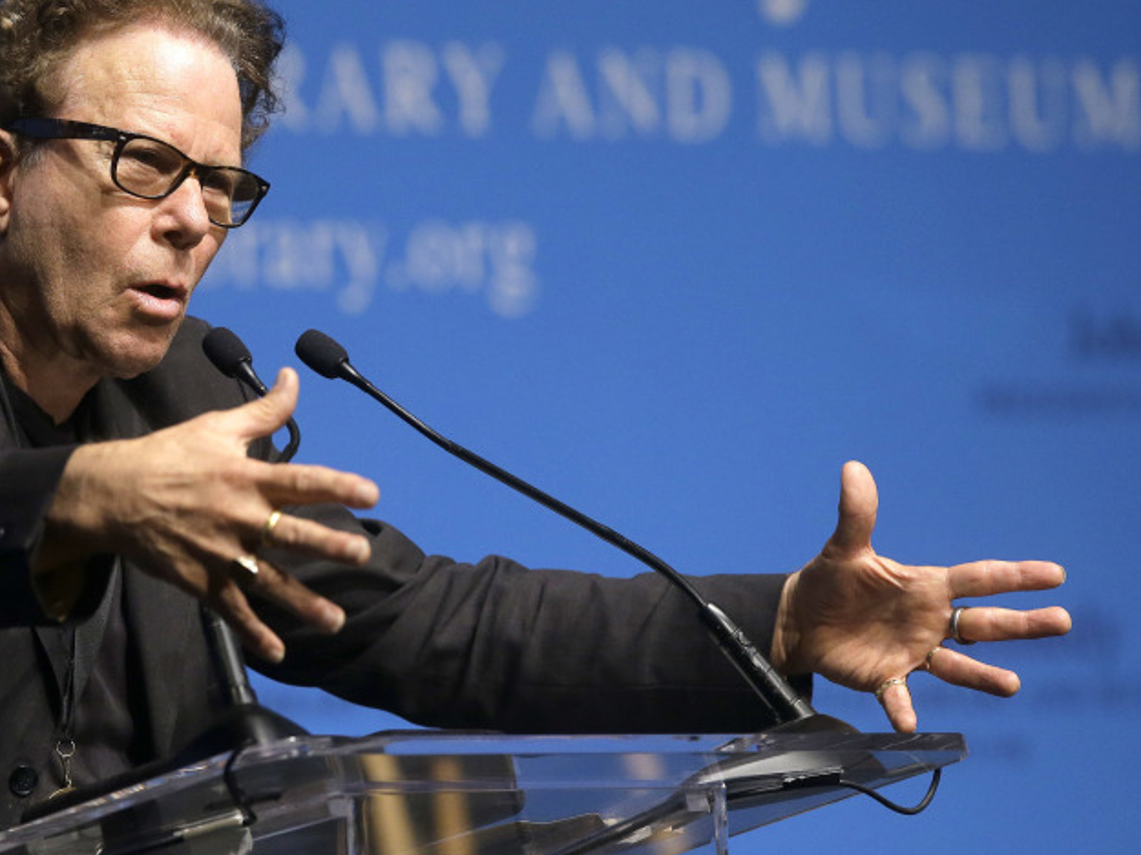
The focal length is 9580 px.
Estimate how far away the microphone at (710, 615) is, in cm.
538.1
